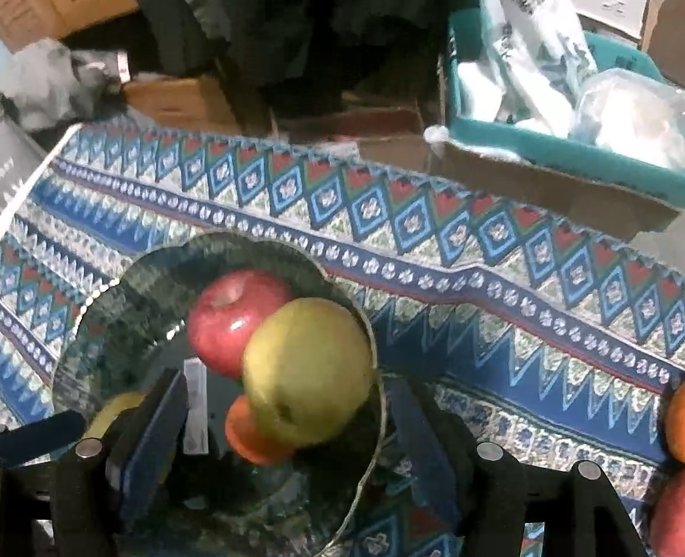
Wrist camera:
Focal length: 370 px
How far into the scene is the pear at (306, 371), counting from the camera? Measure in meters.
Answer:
around 0.150 m
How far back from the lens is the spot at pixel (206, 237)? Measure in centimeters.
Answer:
around 25.4 cm
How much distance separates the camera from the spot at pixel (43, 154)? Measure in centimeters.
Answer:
around 47.6 cm
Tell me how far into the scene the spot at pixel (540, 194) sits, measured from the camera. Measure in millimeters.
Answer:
around 393 mm
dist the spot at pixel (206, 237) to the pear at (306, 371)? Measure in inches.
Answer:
around 5.9 in
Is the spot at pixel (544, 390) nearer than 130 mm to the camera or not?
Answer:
no
